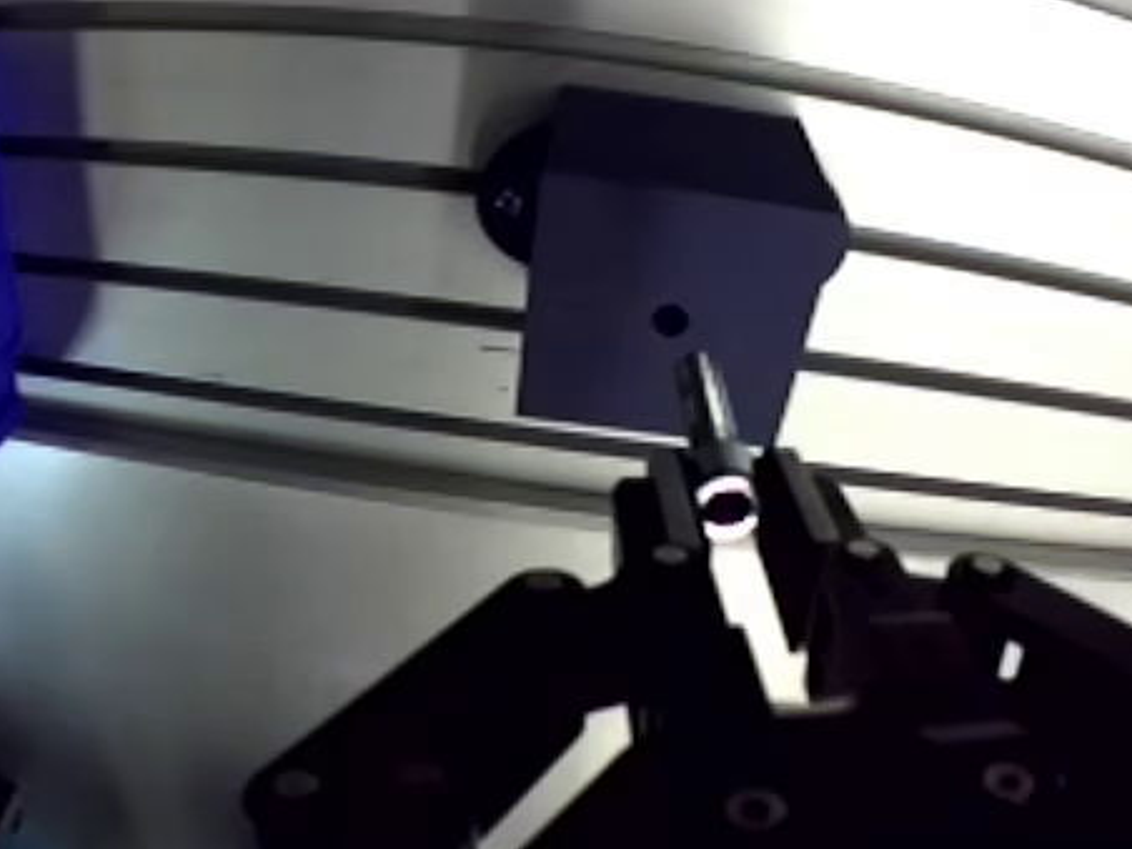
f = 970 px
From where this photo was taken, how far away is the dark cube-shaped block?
9.0 inches
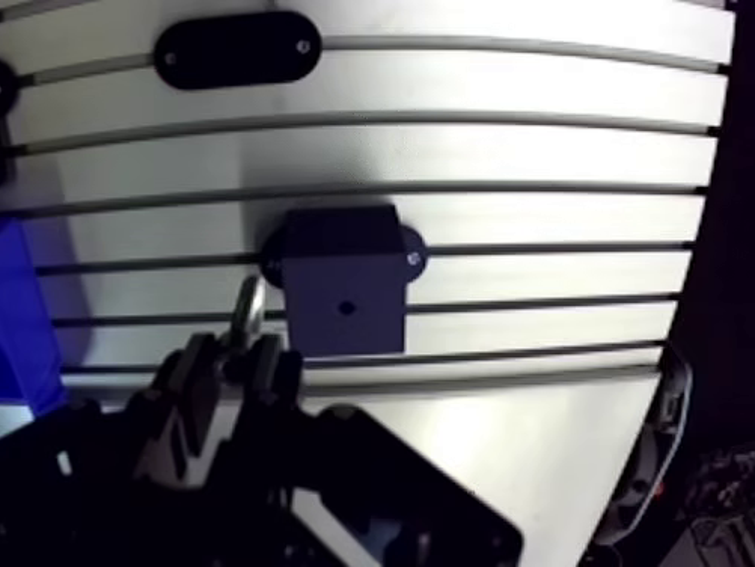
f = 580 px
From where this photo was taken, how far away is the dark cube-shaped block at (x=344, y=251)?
13.4 inches
